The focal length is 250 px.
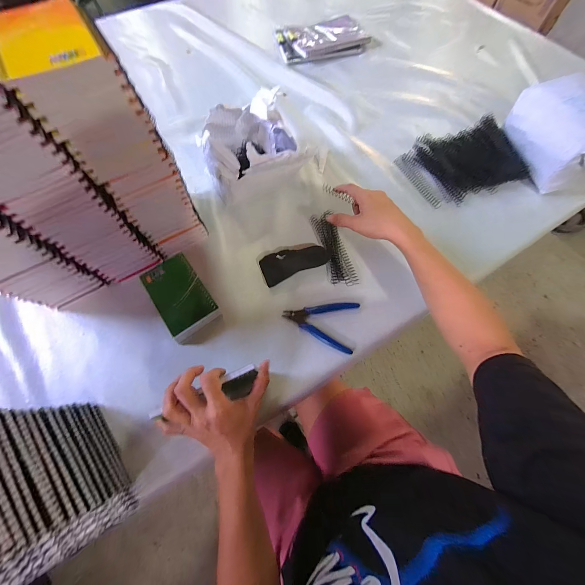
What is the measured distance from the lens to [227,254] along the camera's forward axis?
18.66 inches

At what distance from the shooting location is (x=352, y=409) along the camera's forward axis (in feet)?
1.590

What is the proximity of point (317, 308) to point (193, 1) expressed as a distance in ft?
3.834

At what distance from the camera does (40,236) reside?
0.310 m

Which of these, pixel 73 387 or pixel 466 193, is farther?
pixel 466 193

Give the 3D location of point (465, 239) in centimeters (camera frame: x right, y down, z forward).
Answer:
(33.6, -10.2, 48.4)

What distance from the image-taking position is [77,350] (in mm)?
392

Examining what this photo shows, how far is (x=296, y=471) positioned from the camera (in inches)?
19.34

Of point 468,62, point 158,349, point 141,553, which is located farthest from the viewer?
point 141,553

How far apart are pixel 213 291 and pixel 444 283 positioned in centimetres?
35.8

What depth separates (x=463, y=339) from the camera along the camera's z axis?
0.325 m

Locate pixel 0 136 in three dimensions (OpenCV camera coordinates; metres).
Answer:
(-0.269, -0.144, 0.230)

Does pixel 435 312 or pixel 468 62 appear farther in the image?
pixel 468 62

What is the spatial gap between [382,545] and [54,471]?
0.337 metres

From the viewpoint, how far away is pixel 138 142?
0.291 metres

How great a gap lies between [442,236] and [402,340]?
0.770m

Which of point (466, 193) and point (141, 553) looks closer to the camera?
point (466, 193)

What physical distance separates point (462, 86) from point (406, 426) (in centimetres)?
85.1

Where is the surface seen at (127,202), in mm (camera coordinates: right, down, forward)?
(-225, -122, 339)

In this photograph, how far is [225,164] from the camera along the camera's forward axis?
418 millimetres

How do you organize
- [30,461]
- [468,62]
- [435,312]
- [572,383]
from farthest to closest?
[572,383]
[468,62]
[435,312]
[30,461]

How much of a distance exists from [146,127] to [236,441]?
378 millimetres

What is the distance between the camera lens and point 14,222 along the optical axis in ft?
0.938
